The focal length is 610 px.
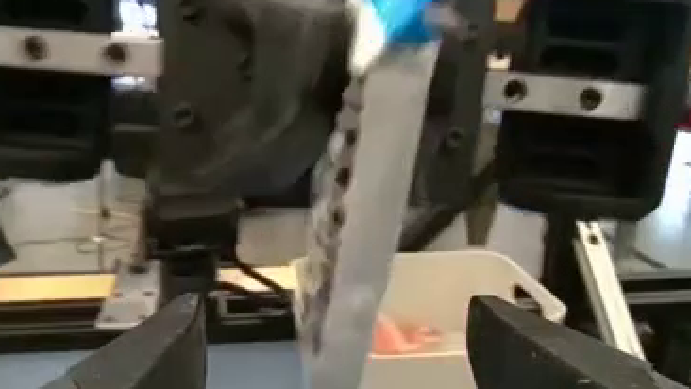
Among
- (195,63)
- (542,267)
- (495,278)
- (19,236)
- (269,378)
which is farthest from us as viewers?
(19,236)

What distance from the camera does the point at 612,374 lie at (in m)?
0.076

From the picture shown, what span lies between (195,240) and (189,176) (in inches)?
16.24

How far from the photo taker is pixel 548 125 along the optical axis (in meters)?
0.178

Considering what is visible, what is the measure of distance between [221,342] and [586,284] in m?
0.334

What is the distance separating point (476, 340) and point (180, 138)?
0.257 ft

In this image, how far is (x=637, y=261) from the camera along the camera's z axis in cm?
261.1

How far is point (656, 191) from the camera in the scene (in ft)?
0.552

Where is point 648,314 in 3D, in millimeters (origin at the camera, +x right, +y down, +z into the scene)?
(295, 118, 622)

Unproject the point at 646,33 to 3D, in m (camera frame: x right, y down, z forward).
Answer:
(0.079, -0.042, 0.171)

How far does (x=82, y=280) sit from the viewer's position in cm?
62.6

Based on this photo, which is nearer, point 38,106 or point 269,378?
point 38,106

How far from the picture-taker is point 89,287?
2.002ft

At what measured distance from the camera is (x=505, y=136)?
0.178 m

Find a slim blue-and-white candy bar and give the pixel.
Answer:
(361, 165)

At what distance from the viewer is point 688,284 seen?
665 millimetres

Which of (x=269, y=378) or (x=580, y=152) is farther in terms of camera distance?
(x=269, y=378)

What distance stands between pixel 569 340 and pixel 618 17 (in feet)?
0.387
